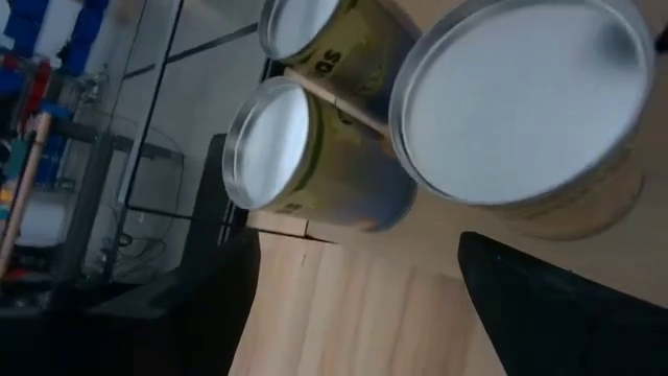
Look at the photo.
Is the surface at (192,132) further back in the scene than the surface at (126,73)?
a: No b: Yes
Answer:
a
Which sits further from the lens, the surface at (86,238) or the surface at (335,269)?
a: the surface at (335,269) b: the surface at (86,238)
Answer:
b
Tell me the distance between the camera and the surface at (187,251).
a: 2.22 metres b: 0.82 metres c: 1.35 metres
Answer:
a
How far into the scene is the surface at (34,53), counting from the camera?
a: 1.97 metres b: 3.34 metres
Answer:
b
